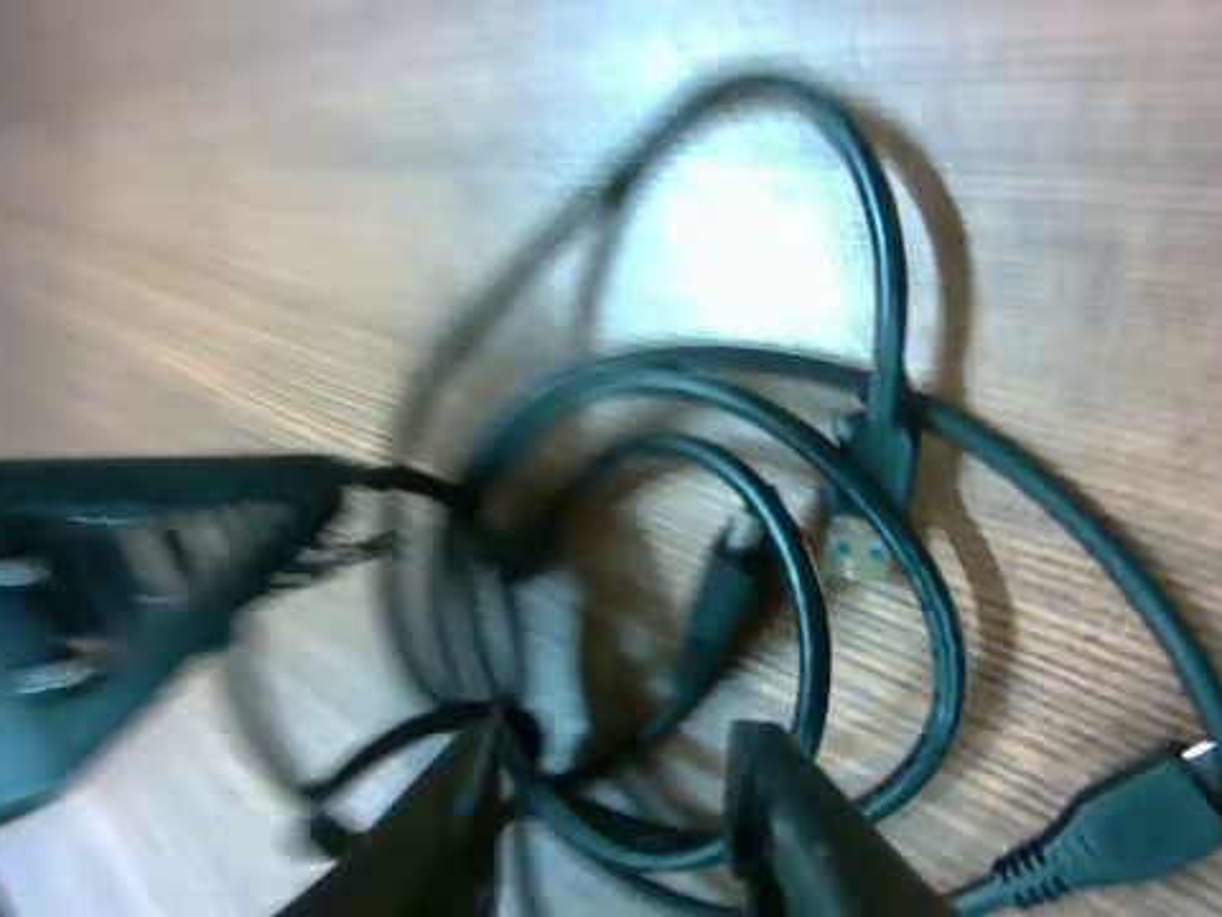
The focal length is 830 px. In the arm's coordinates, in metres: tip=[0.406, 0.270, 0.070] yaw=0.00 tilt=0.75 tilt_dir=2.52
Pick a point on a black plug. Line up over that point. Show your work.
Black plug: at (1141, 824)
Going straight down, the gripper lands at: (890, 630)
Offset right in the picture ≈ 0.044 m
Offset up in the picture ≈ -0.024 m
Picture right, in the arm's axes = (cos(yaw), sin(yaw)) = (cos(0.00), sin(0.00)) = (1.000, 0.000)
Picture up, in the arm's axes = (-sin(yaw), cos(yaw)) = (0.000, 1.000)
Move = offset right × picture right + offset up × picture up = 0.044 × (1.000, 0.000) + (-0.024) × (0.000, 1.000) = (0.044, -0.024) m
New position = tip + move = (0.406, 0.270) + (0.044, -0.024) = (0.450, 0.246) m
Distance to move = √(0.044² + (-0.024)²) = 0.050 m
Already lined up (within 0.02 m)? 0.050 ≥ 0.02, so no
